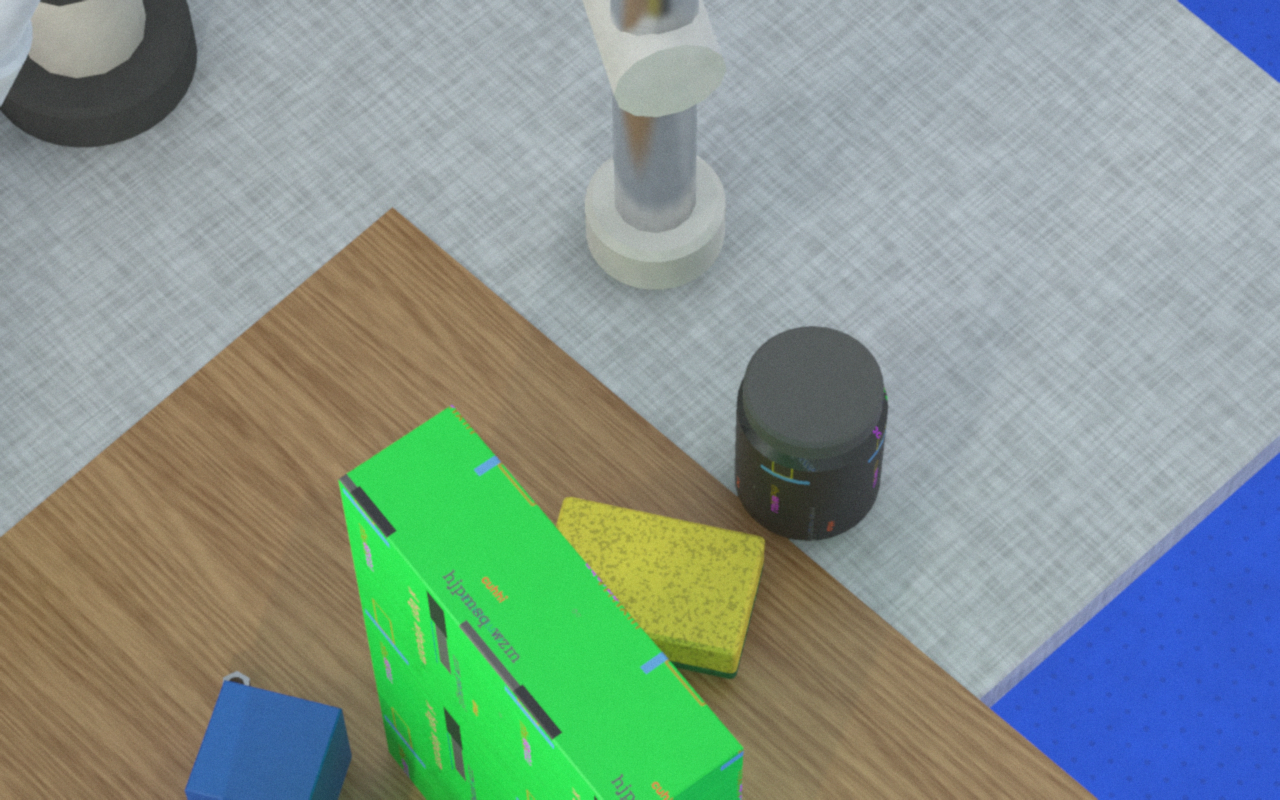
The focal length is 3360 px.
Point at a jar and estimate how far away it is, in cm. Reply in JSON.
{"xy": [810, 433], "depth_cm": 159.3}
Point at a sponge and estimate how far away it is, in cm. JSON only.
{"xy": [673, 579], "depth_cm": 163.1}
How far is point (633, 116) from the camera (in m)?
1.64
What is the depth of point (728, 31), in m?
1.83
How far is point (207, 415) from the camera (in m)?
1.71
